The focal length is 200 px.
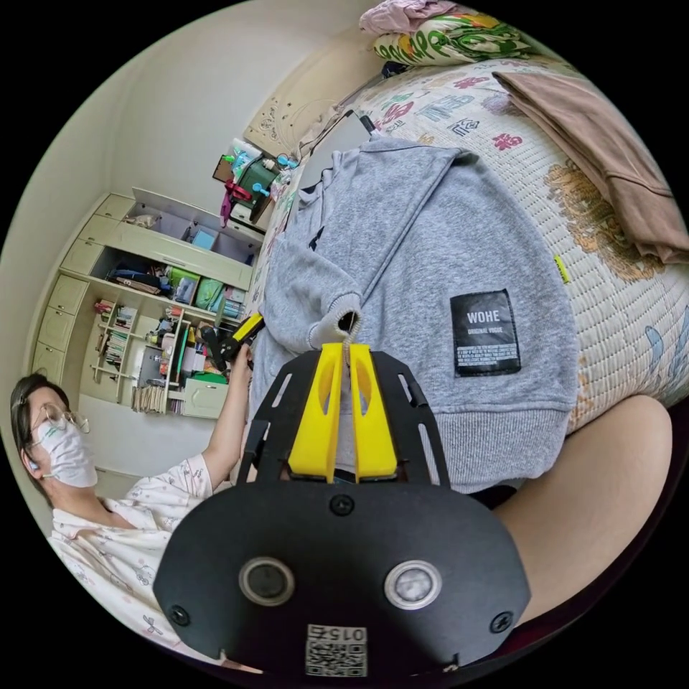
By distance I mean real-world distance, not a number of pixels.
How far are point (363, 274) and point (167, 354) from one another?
3263 mm

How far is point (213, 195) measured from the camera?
2.296 meters

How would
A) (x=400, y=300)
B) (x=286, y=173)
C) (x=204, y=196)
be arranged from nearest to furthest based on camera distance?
(x=400, y=300), (x=286, y=173), (x=204, y=196)

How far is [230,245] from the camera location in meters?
3.327

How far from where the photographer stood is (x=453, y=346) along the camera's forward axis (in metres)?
0.207

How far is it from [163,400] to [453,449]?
333.2 centimetres

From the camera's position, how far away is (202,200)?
2.315 metres

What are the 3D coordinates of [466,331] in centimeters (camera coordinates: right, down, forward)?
(14.1, -2.2, 20.0)

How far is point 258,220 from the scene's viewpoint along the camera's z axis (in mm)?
2290

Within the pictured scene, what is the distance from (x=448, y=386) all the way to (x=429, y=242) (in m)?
0.200

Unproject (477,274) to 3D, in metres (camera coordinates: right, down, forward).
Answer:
(0.174, -0.097, 0.213)

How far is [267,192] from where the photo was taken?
2065 millimetres

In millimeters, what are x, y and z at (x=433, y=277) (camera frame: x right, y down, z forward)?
(123, -97, 243)

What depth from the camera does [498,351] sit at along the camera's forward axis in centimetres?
17.3

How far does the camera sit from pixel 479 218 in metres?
0.220

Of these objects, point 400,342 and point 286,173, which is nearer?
point 400,342

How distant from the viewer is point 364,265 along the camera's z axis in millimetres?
337

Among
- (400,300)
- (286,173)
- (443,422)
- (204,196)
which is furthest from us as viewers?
(204,196)

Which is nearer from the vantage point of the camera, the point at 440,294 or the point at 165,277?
the point at 440,294

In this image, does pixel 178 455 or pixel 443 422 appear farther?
pixel 178 455

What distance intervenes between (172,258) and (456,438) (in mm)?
3878

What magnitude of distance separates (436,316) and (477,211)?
0.620 feet
